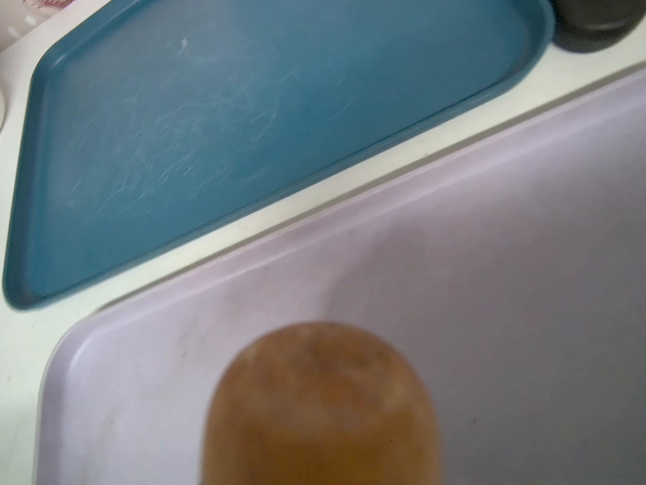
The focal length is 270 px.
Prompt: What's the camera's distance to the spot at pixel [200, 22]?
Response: 214 millimetres.

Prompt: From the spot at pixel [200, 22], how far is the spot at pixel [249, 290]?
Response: 212 millimetres.

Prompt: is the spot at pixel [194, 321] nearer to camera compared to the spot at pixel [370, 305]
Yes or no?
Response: No.

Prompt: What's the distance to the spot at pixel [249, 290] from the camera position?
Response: 146 millimetres.

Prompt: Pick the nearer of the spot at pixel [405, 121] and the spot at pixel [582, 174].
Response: The spot at pixel [582, 174].

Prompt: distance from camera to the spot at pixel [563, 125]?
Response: 124 millimetres.

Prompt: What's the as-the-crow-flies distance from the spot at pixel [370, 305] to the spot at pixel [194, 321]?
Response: 98 millimetres.

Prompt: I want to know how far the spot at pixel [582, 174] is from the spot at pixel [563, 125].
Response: 22 millimetres.

